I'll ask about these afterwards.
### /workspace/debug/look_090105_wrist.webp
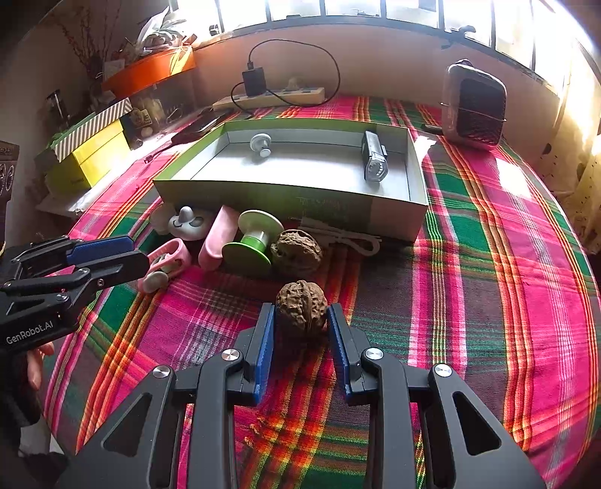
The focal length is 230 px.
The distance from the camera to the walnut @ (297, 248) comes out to 134 millimeters.
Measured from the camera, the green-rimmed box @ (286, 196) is 161 millimeters away.
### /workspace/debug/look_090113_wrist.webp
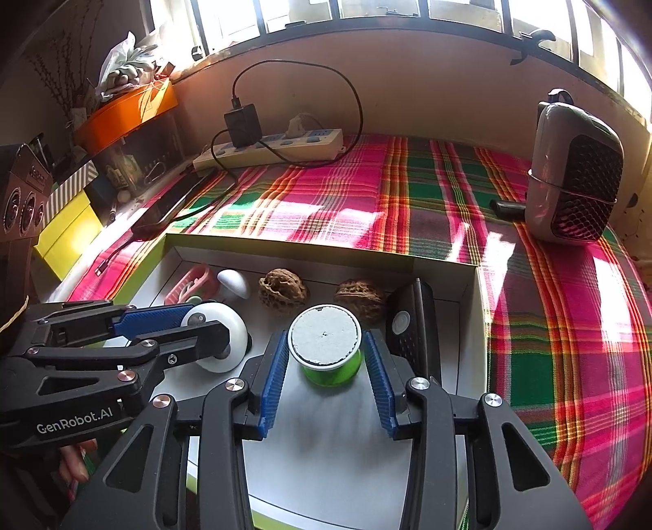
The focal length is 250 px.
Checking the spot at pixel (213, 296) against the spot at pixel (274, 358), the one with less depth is the spot at pixel (274, 358).
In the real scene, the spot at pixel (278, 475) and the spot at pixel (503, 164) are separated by 438 millimeters, point to point.
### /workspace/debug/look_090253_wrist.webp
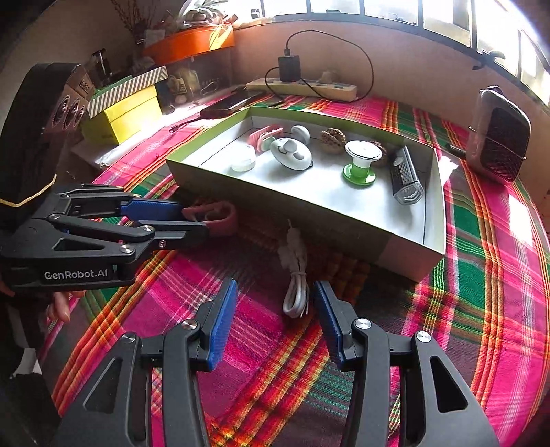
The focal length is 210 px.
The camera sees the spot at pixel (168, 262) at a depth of 151 millimeters.
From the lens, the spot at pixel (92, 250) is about 66 millimeters away.
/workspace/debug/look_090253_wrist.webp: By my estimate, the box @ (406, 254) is 109 millimeters from the camera.
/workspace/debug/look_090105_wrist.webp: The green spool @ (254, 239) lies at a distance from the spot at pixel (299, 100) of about 401 millimeters.
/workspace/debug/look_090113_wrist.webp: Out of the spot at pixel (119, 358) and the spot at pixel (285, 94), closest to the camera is the spot at pixel (119, 358).
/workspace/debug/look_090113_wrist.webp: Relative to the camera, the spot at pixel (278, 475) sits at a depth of 95 millimeters.
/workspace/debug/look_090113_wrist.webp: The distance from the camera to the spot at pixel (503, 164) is 280 millimeters.
